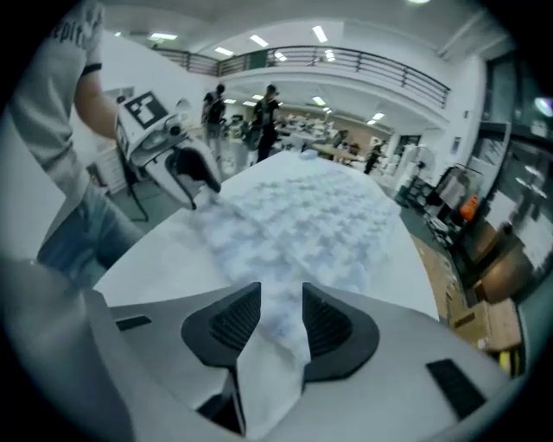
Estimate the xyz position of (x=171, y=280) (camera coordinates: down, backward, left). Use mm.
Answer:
(88, -146, 156)

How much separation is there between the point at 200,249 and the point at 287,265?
146 millimetres

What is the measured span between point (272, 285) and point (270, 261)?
3.9 cm

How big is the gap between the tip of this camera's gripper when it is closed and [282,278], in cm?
7.8

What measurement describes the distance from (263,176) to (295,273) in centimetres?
34.3

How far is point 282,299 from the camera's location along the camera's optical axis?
15.4cm

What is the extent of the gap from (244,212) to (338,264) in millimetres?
207

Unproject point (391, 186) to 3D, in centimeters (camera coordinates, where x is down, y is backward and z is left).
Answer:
(-122.3, -378.8, -410.6)

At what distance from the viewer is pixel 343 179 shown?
1.706 ft

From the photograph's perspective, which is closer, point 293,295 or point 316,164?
point 293,295

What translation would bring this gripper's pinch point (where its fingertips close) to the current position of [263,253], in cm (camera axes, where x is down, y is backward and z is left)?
(0.2, -9.9, 1.9)

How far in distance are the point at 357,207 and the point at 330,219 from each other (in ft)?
0.464

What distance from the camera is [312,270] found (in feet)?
0.615

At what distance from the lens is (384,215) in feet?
1.194

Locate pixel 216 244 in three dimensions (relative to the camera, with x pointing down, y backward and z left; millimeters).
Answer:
(43, -207, 107)

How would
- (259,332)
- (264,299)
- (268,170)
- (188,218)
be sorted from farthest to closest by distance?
(268,170) > (188,218) > (264,299) > (259,332)

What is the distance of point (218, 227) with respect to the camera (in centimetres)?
23.5

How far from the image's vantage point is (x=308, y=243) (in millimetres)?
227

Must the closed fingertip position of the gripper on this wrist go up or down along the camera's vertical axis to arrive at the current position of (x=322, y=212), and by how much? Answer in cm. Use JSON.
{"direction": "up", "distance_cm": 6.9}

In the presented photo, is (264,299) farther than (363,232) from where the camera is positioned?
No

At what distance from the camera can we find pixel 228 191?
13.03 inches

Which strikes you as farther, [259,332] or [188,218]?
[188,218]

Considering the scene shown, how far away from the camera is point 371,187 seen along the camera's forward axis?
0.548 meters

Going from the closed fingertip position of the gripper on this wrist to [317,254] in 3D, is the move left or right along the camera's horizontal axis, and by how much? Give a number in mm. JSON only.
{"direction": "right", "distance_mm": 72}

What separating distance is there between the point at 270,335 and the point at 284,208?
0.784 ft

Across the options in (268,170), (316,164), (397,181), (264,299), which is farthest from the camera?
(397,181)

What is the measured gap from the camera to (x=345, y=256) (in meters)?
0.213
